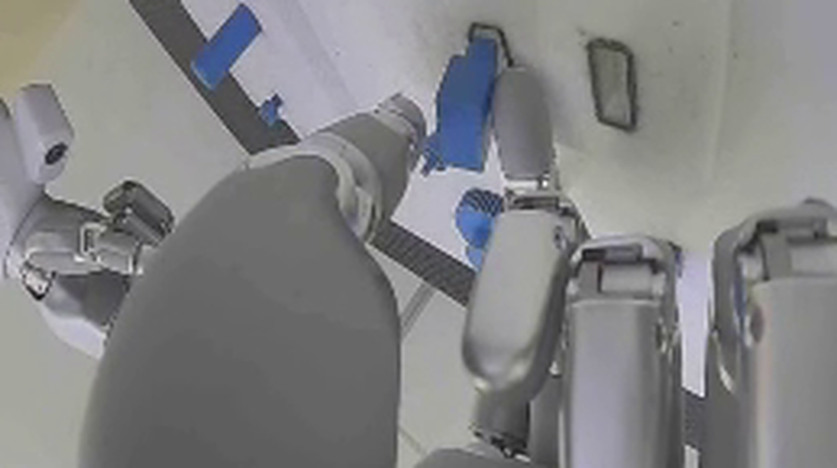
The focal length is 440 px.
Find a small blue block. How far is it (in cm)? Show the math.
Location: (240, 30)
Edge pixels: (198, 79), (253, 16)
Size in the image = √((253 − 198)² + (79 − 16)²) = 84 px
Physical size ≈ 3.6 cm
Distance from the camera = focal length × physical size ÷ size in the image = 440 × 3.6 ÷ 84 = 18.9 cm
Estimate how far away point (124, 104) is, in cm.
103.0
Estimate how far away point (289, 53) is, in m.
0.205
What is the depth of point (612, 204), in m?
0.144
